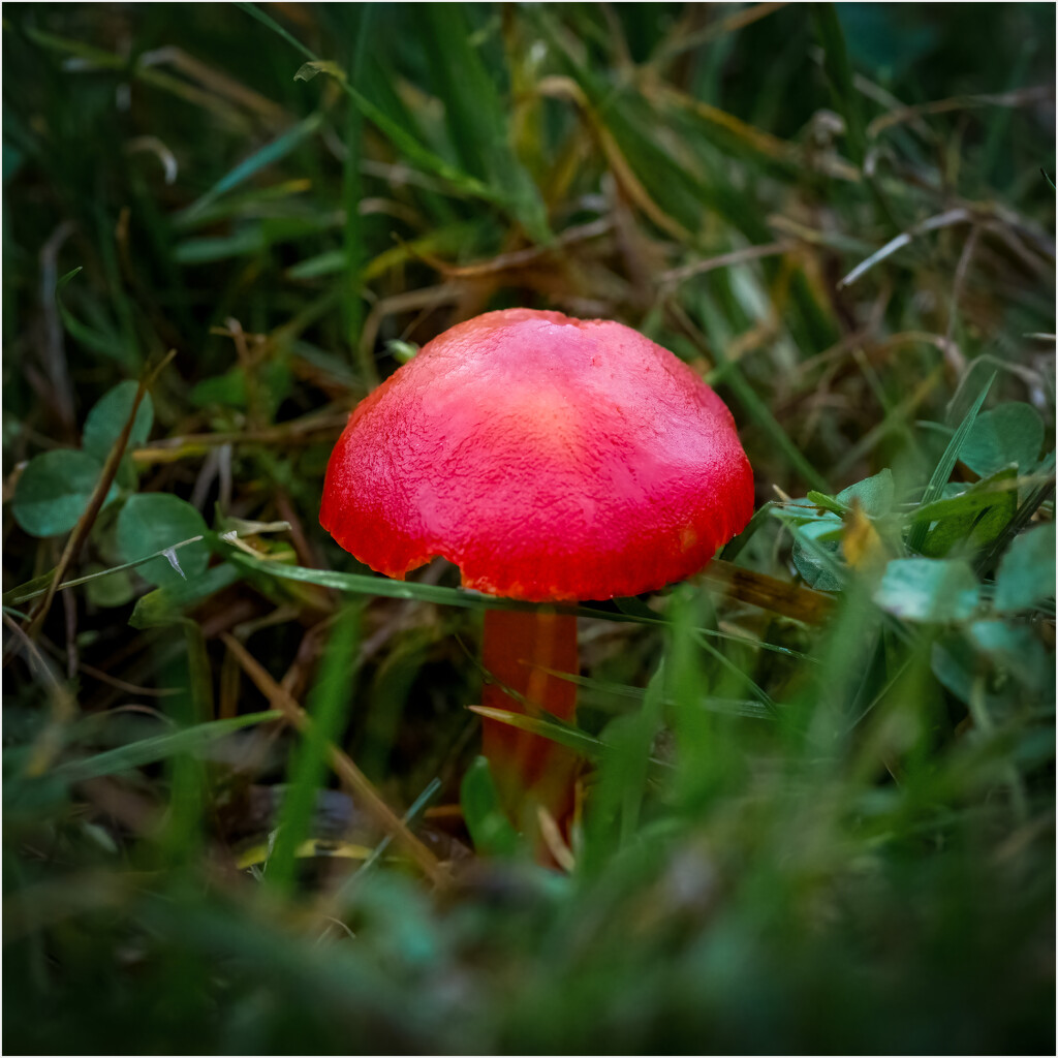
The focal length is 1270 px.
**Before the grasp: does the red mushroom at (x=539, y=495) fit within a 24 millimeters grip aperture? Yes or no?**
no

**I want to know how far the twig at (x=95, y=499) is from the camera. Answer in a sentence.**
Relative to the camera, the twig at (x=95, y=499) sits at a depth of 107 millimeters.

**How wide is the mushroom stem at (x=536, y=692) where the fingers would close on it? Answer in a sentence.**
Edge to edge, the mushroom stem at (x=536, y=692) spans 8 millimeters.

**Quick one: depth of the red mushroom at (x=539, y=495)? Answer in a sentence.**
In camera coordinates, the red mushroom at (x=539, y=495) has a depth of 93 millimeters.

